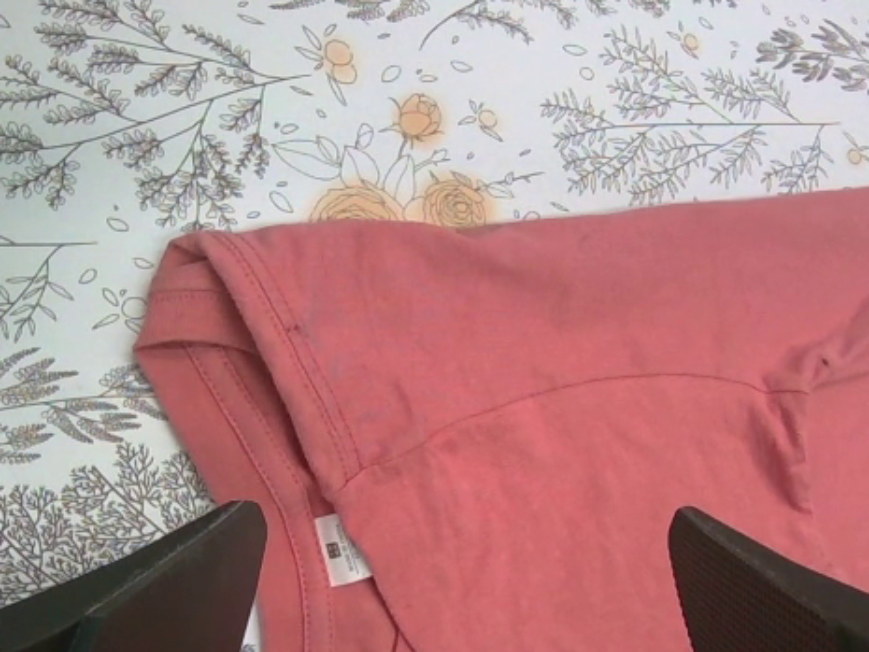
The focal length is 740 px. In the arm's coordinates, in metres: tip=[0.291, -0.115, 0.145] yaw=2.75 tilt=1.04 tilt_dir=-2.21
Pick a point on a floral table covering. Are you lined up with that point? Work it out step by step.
Floral table covering: at (77, 120)
Where the gripper would land if it went straight down: (340, 520)
Error right in the picture ≈ -0.090 m
Error up in the picture ≈ 0.135 m
Picture right, in the arm's axes = (cos(yaw), sin(yaw)) = (cos(2.75), sin(2.75)) = (-0.924, 0.382)
Picture up, in the arm's axes = (-sin(yaw), cos(yaw)) = (-0.382, -0.924)
Move = error right × picture right + error up × picture up = -0.090 × (-0.924, 0.382) + 0.135 × (-0.382, -0.924) = (0.032, -0.159) m
Target = tip + move = (0.291, -0.115) + (0.032, -0.159) = (0.323, -0.274) m
Length of the move = √(0.032² + (-0.159)²) = 0.162 m
Lined up (within 0.02 m)? 0.162 ≥ 0.02, so no
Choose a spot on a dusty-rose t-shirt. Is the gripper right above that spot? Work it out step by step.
Dusty-rose t-shirt: at (841, 370)
Where the gripper would land if it went straight down: (340, 520)
Error right in the picture ≈ 0.240 m
Error up in the picture ≈ 0.071 m
Picture right, in the arm's axes = (cos(yaw), sin(yaw)) = (cos(2.75), sin(2.75)) = (-0.924, 0.382)
Picture up, in the arm's axes = (-sin(yaw), cos(yaw)) = (-0.382, -0.924)
Move = error right × picture right + error up × picture up = 0.240 × (-0.924, 0.382) + 0.071 × (-0.382, -0.924) = (-0.249, 0.026) m
Target = tip + move = (0.291, -0.115) + (-0.249, 0.026) = (0.042, -0.089) m
Length of the move = √((-0.249)² + 0.026²) = 0.250 m
Lined up (within 0.02 m)? 0.250 ≥ 0.02, so no
